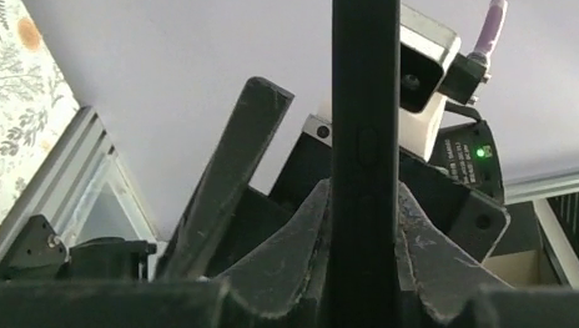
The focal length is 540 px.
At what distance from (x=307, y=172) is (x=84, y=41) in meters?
0.602

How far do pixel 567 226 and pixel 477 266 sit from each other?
4815mm

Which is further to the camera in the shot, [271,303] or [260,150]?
[260,150]

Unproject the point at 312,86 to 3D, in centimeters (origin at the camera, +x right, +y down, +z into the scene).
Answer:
(3.6, -11.5, 79.5)

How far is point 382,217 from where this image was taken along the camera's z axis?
9.4 centimetres

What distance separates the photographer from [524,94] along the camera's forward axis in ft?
2.560

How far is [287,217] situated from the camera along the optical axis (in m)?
0.248

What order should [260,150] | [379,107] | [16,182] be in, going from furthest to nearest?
1. [16,182]
2. [260,150]
3. [379,107]

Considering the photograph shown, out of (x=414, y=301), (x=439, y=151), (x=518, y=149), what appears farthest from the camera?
(x=518, y=149)

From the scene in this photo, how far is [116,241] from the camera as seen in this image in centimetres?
56.0

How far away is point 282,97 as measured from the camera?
9.68 inches

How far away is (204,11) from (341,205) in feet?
2.249

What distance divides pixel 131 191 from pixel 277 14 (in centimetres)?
38.1

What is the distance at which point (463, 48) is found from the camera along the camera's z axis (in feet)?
2.423

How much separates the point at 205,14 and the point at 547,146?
576mm

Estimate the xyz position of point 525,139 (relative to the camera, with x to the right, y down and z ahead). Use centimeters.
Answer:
(38.7, -4.0, 83.2)

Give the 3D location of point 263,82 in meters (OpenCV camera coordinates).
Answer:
(-0.011, -0.037, 0.248)

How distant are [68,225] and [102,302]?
734mm

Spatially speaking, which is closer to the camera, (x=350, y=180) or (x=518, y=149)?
(x=350, y=180)

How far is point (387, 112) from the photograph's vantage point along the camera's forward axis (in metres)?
0.093

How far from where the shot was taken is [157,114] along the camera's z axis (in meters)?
0.839

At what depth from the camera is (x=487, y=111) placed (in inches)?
31.65

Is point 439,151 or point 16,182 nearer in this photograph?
point 439,151
